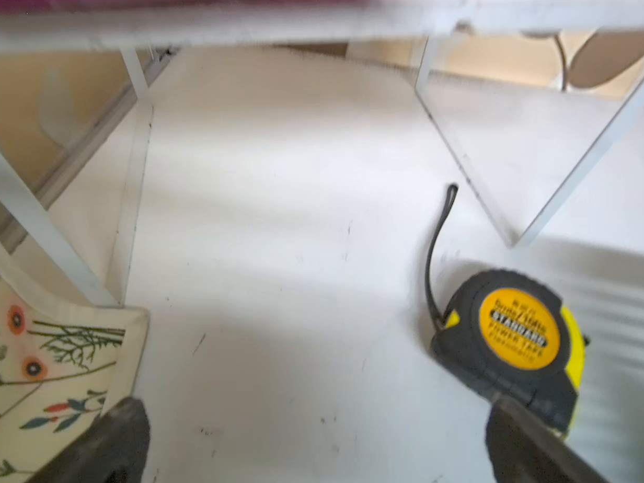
Work out how far the point at (204, 307) is from the camera's viewpoint.
About 22.4 cm.
how far away is the point at (489, 75) from the point at (250, 354)
About 40.5 cm.
Say which is more distant from the camera: the point at (41, 314) or the point at (489, 75).
The point at (489, 75).
What's the distance from my viewpoint to the point at (79, 462)?
About 7.2 cm.
Compared with the point at (466, 77), is the point at (276, 266) closer to the camera?
Yes.
what depth is the point at (250, 354) at
About 21.0 cm.
How much is the distance from the point at (466, 77) to the point at (204, 307)?
About 37.2 cm.
